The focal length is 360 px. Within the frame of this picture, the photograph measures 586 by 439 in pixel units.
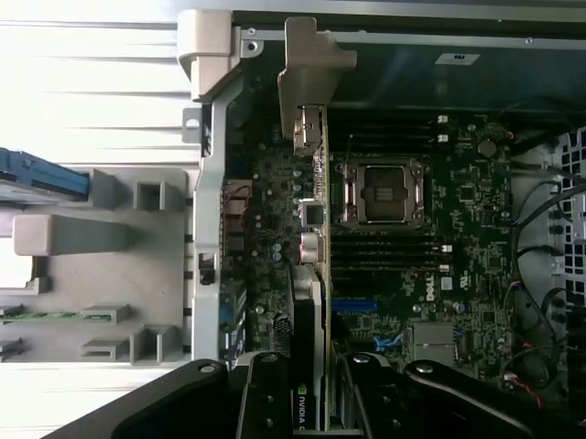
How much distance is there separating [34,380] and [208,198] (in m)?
0.328

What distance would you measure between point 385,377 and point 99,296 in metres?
0.370

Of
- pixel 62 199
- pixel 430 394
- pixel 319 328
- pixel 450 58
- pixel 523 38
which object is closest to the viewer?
pixel 430 394

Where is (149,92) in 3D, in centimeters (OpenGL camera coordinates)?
(-15.9, 14.6, -40.0)

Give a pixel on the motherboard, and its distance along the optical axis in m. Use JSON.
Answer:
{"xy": [458, 209], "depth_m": 0.386}

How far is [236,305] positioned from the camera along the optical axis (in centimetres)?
27.1

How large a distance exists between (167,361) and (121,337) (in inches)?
2.58

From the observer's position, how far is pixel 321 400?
0.425 feet

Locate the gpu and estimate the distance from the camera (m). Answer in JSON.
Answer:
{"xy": [309, 303], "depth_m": 0.134}

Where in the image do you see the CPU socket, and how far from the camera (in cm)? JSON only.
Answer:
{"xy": [382, 189], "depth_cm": 38.1}

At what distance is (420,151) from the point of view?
385 millimetres

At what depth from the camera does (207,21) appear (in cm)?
23.3

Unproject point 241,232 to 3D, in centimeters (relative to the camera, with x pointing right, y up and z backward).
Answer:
(-5.1, -0.9, -36.3)

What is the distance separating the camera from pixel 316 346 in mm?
132

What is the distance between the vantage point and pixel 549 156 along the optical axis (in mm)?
410

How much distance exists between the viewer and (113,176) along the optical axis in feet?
1.271

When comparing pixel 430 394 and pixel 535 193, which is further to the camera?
pixel 535 193

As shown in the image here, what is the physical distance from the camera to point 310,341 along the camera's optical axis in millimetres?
132

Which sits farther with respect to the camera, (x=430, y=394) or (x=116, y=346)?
(x=116, y=346)

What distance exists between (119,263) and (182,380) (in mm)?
332
